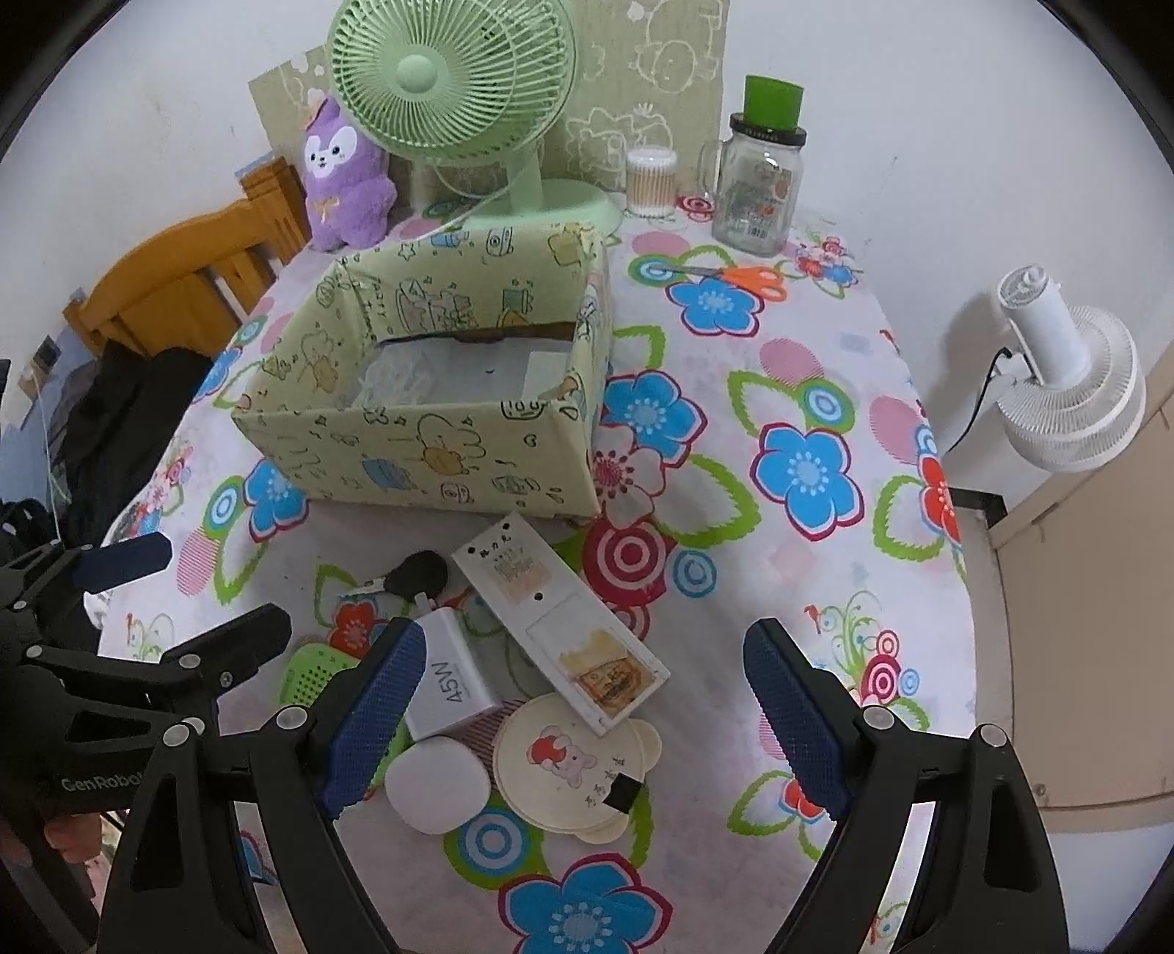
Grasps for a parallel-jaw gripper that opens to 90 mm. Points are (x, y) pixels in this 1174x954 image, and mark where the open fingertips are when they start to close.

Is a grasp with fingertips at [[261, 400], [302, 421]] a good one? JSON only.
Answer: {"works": false, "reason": "off_balance"}

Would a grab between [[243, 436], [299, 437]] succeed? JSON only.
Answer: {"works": false, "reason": "finger_hits_object"}

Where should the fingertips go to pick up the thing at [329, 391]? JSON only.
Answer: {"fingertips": [[536, 371], [639, 386]]}

